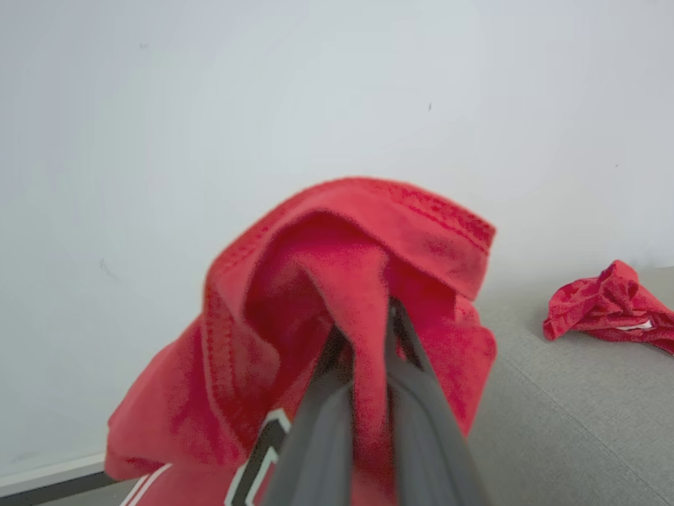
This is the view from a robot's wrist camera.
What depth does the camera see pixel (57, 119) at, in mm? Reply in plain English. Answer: From the lens, pixel (57, 119) is about 411mm away.
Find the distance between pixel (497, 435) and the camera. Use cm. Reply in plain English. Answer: Pixel (497, 435) has a depth from the camera of 50.5cm.
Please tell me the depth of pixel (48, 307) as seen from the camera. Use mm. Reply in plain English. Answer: Seen from the camera, pixel (48, 307) lies at a depth of 481mm.
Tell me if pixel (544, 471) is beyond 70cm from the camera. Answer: No
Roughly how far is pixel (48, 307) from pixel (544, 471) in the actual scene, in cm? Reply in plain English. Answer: The vector from pixel (48, 307) to pixel (544, 471) has a length of 61.8cm.
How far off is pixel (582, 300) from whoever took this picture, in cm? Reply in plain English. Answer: The distance from the camera to pixel (582, 300) is 51.7cm.
